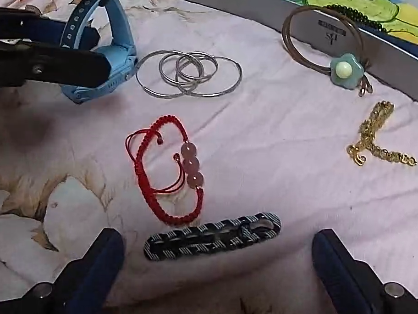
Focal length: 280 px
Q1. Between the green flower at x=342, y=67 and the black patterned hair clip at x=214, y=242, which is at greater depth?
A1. the green flower

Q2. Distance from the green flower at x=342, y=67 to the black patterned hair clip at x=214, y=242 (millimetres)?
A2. about 140 mm

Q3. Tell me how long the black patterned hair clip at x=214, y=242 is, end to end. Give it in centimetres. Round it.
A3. about 6 cm

